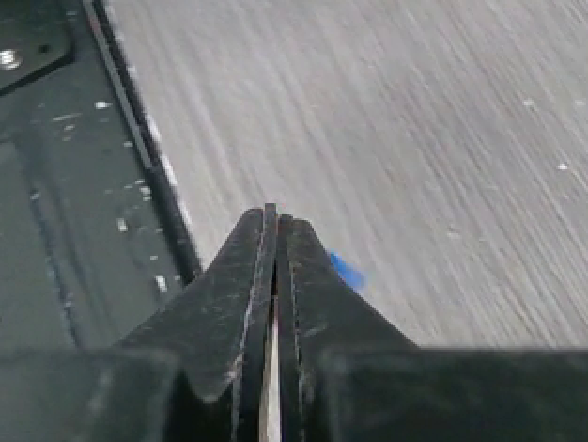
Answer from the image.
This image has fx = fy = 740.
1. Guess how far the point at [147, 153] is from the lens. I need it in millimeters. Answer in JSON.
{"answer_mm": 380}
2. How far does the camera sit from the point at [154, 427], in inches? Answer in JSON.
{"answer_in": 1.5}
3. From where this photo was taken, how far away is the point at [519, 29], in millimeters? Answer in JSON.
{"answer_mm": 352}
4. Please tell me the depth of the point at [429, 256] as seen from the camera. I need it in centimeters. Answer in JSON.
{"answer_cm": 33.7}
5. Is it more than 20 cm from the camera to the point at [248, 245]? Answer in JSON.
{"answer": false}
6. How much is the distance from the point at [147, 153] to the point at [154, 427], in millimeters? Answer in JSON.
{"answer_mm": 353}
